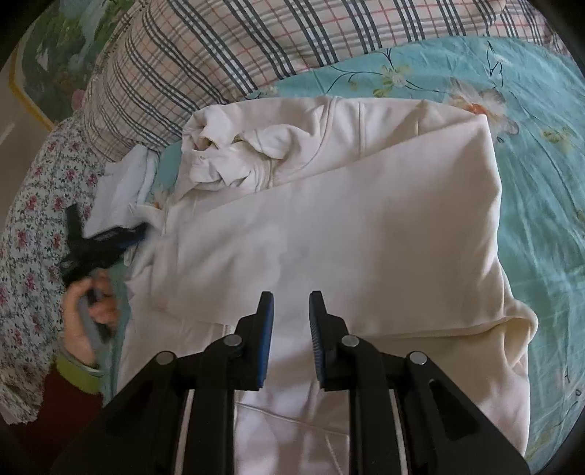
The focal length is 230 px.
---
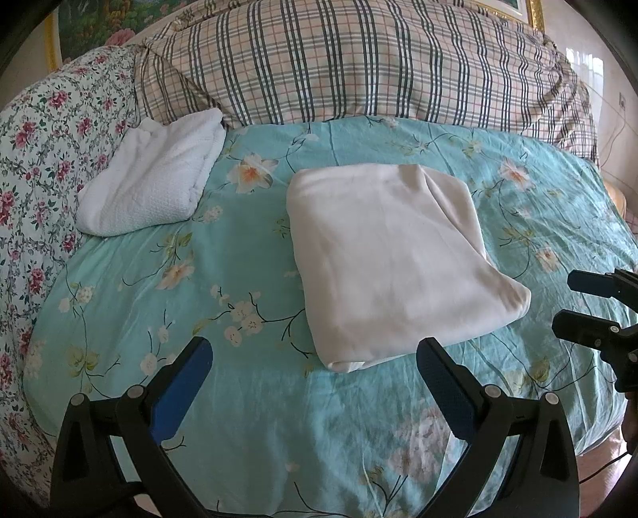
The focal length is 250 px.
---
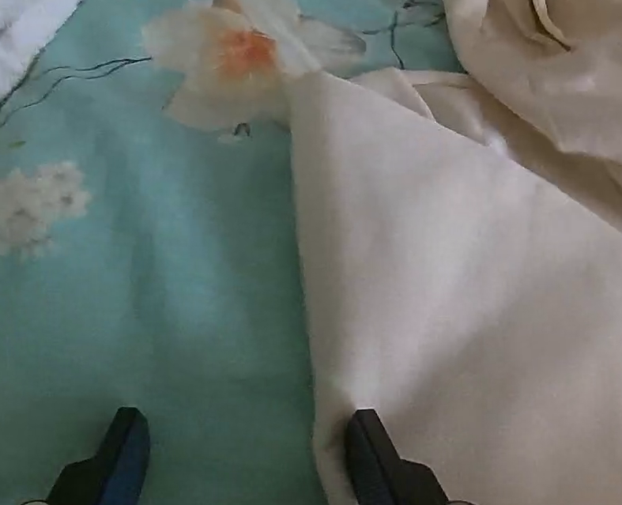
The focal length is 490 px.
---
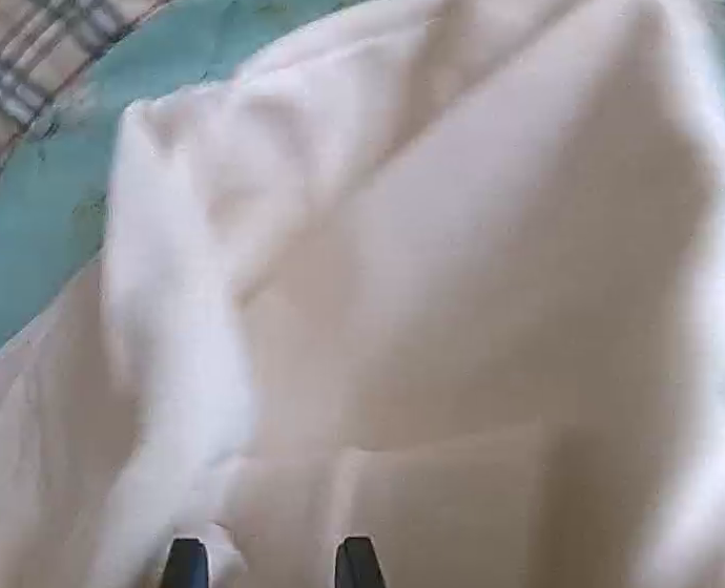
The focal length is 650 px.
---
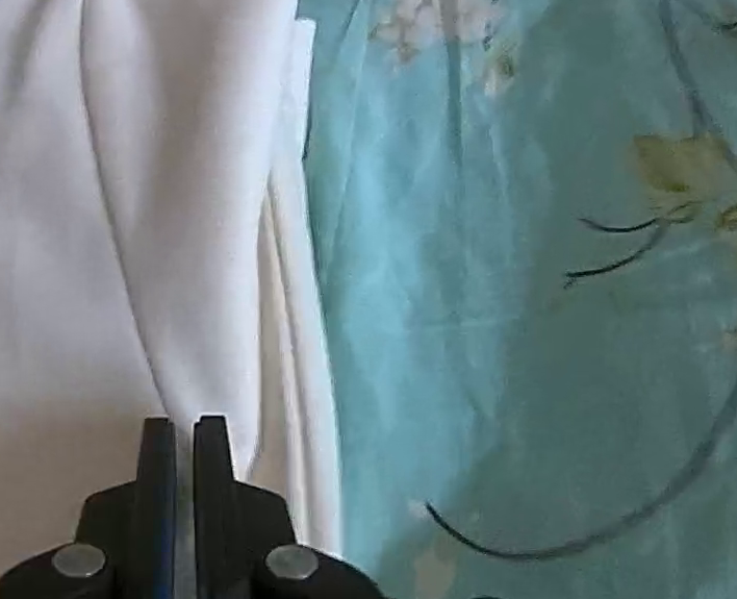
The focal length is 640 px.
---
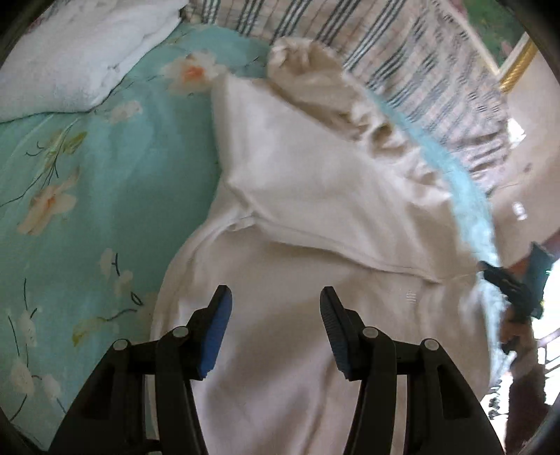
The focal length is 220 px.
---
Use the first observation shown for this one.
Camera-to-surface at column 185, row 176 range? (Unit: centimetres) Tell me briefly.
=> Maybe 29.9 cm.
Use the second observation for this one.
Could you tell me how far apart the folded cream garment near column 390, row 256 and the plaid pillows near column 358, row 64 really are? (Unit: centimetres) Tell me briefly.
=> Roughly 44.3 cm.
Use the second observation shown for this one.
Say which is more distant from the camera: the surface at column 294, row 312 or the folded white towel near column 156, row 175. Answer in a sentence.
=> I'd go with the folded white towel near column 156, row 175.
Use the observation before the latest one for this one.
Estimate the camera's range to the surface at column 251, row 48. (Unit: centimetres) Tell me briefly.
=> Around 15.7 cm.
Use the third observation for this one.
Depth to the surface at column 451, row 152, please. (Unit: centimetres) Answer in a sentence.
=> The depth is 17.3 cm.
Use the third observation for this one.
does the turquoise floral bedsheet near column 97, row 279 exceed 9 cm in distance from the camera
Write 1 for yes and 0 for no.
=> 1
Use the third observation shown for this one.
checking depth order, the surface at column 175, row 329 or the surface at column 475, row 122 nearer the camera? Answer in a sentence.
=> It looks like the surface at column 175, row 329 is nearer.
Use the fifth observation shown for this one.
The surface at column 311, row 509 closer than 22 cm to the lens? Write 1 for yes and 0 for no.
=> 1
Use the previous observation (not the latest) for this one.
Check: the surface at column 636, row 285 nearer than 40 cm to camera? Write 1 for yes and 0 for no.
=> 1
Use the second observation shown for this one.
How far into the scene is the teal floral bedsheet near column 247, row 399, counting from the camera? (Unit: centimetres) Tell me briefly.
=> Somewhere near 21.5 cm.
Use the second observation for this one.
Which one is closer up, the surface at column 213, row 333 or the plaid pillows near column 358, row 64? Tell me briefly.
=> Looks like the surface at column 213, row 333.
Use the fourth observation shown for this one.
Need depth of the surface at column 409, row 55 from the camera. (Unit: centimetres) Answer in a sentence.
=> It's 21.8 cm away.
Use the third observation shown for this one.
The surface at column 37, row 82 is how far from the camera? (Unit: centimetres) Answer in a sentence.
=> It's about 19.8 cm away.
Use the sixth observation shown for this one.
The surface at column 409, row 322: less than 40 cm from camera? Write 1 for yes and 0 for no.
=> 1
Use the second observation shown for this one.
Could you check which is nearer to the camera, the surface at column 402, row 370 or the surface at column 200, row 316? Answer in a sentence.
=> The surface at column 402, row 370 is closest.
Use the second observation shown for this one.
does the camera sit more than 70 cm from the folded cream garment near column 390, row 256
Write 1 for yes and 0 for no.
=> 0
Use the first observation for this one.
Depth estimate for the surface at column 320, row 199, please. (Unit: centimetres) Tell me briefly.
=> Roughly 22.2 cm.
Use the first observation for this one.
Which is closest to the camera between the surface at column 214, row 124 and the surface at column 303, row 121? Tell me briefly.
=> the surface at column 303, row 121
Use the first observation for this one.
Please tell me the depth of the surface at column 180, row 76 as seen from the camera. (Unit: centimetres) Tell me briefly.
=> Approximately 31.9 cm.
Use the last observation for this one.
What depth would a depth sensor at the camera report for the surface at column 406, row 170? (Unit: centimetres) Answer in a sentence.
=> Its depth is about 39.3 cm.
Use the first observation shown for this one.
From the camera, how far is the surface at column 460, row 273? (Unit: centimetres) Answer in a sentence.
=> Its depth is about 11.5 cm.
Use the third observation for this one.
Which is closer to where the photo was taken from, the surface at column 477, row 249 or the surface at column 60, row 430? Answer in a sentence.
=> The surface at column 60, row 430 is nearer.
